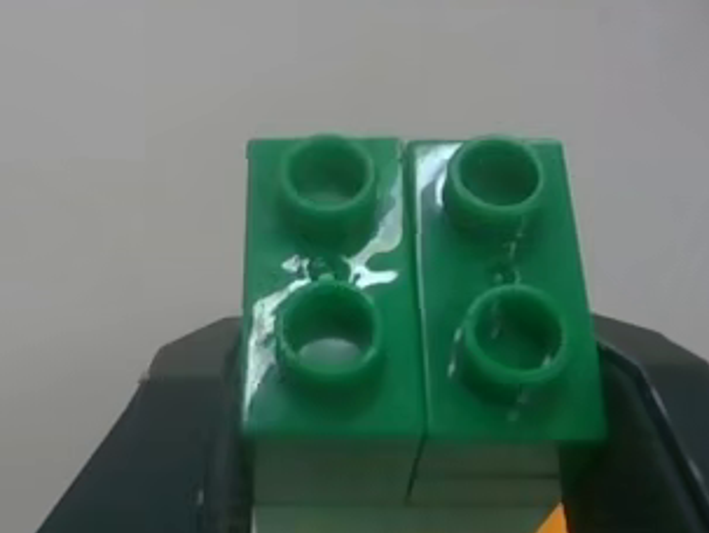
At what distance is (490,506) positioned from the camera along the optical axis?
0.314 feet

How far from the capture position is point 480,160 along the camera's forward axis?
0.093 m

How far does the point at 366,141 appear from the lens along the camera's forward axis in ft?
0.310

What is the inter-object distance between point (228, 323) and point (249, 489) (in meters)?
0.017

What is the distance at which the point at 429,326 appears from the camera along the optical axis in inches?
3.39

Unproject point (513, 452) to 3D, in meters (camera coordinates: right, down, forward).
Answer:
(0.014, 0.017, 0.083)

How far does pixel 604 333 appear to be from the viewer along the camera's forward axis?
0.090m

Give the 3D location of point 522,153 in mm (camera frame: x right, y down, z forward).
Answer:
(16, -11, 92)

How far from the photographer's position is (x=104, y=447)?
0.234 ft

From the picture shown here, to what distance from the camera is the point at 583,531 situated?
3.46 inches

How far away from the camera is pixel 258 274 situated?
9.0cm

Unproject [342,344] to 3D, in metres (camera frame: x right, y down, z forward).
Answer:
(-0.001, 0.007, 0.086)

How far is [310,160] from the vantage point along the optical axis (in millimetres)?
94

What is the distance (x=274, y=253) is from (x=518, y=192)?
0.025 meters
